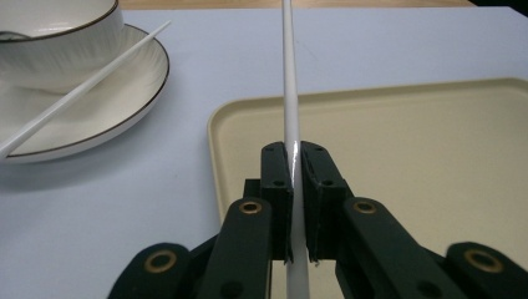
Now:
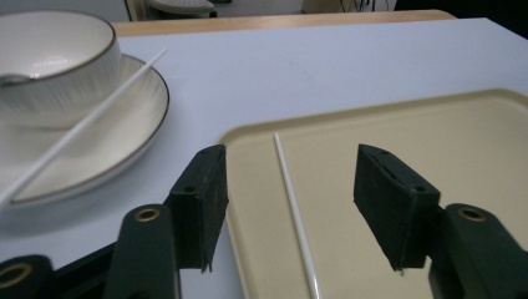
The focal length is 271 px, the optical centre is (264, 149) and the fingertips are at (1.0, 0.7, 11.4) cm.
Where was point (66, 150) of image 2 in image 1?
[64, 113]
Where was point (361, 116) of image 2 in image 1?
[363, 98]
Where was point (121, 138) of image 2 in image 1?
[120, 106]
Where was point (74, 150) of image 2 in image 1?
[72, 114]
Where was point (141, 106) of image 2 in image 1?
[142, 76]
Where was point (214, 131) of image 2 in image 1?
[213, 104]
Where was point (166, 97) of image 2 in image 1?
[166, 69]
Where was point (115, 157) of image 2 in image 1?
[112, 123]
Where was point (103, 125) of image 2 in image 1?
[104, 92]
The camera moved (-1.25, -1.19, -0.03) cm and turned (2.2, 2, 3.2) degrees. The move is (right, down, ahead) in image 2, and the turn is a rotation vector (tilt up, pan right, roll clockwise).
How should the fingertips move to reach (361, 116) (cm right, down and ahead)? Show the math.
In image 1: (363, 98)
Lens distortion: small
Without the rotation = (363, 98) rotated by (-2.2, -2, -3.2) degrees = (349, 104)
Shift in x = 349 - 361 = -12 px
Pixels from centre = 349 - 264 = 85 px
Depth = (focal length · move right - pixels from centre · move ahead) / shift = (271 · (-1.25) - 85 · (-0.03)) / (-12) = (-338.75 - (-2.55)) / (-12) = -336.2 / (-12) = 28.0 cm
Right of the camera = (x - centre x) · depth / focal length = (361 - 264) · 28.0 / 271 = 10.0 cm
Down from the camera = (y - centre y) · depth / focal length = (116 - 149) · 28.0 / 271 = -3.4 cm
Offset = (right, down, depth) - fingertips = (10.0, -3.4, 28.0) - (1.0, 0.7, 11.4) = (9.0, -4.1, 16.6) cm
Between the fingers? no
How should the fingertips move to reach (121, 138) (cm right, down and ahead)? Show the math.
In image 1: (120, 106)
Lens distortion: small
Without the rotation = (120, 106) rotated by (-2.2, -2, -3.2) degrees = (106, 124)
Shift in x = 106 - 121 = -15 px
Pixels from centre = 106 - 264 = -158 px
Depth = (focal length · move right - pixels from centre · move ahead) / shift = (271 · (-1.25) - (-158) · (-0.03)) / (-15) = (-338.75 - 4.74) / (-15) = -343.49 / (-15) = 22.9 cm
Right of the camera = (x - centre x) · depth / focal length = (121 - 264) · 22.9 / 271 = -12.1 cm
Down from the camera = (y - centre y) · depth / focal length = (138 - 149) · 22.9 / 271 = -0.9 cm
Offset = (right, down, depth) - fingertips = (-12.1, -0.9, 22.9) - (1.0, 0.7, 11.4) = (-13.1, -1.6, 11.5) cm
Between the fingers? no
